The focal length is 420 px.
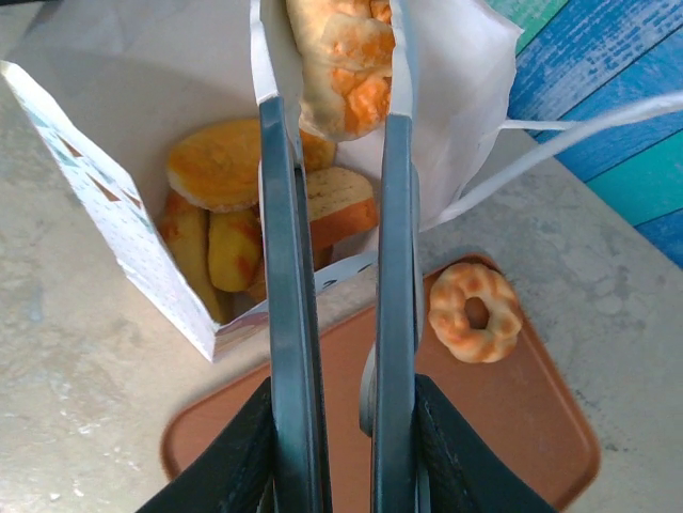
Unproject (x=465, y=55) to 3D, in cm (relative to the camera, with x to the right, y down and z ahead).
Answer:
(6.7, -10.7, 22.3)

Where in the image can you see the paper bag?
[116, 214]

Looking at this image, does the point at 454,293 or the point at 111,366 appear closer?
the point at 111,366

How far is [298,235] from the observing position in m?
0.091

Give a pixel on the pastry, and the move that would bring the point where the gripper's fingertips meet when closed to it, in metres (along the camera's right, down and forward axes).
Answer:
(339, 64), offset (-0.002, -0.102, 0.057)

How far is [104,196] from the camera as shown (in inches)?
7.20

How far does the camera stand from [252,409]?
7.6 cm

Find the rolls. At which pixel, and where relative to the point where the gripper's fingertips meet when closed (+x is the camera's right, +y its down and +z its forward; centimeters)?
(219, 171), offset (-9.3, -9.4, 21.7)

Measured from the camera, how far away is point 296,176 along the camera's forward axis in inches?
4.14

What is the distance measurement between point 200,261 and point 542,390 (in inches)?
14.96

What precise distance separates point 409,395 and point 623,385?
538mm

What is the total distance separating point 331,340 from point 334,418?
0.232ft

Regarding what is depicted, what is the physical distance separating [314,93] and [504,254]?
397 millimetres

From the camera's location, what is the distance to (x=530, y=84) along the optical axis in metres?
0.525

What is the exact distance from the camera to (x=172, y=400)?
0.353m

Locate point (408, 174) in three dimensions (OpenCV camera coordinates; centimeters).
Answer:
(1.6, -1.9, 10.2)

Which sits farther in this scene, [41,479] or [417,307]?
[41,479]

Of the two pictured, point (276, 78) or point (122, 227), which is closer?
point (276, 78)

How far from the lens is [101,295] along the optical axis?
36.0 cm

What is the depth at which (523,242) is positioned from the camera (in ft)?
1.653
